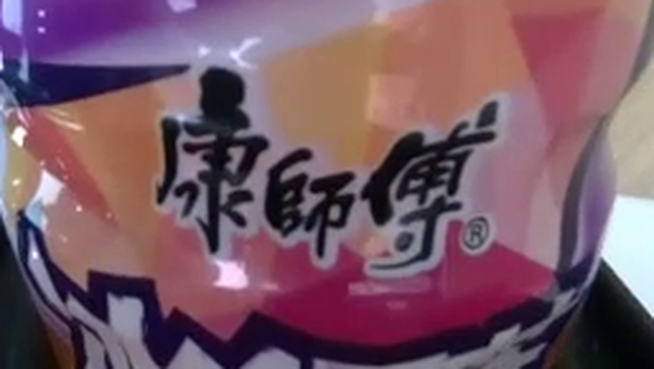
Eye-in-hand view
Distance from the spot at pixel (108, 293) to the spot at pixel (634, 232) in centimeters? They're about 12.4 cm apart.
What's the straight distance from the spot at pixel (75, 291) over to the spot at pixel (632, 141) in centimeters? They're about 22.5 cm apart.
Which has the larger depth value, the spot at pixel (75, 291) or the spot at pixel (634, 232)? The spot at pixel (634, 232) is the more distant one.
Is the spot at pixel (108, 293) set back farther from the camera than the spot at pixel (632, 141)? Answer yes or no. No
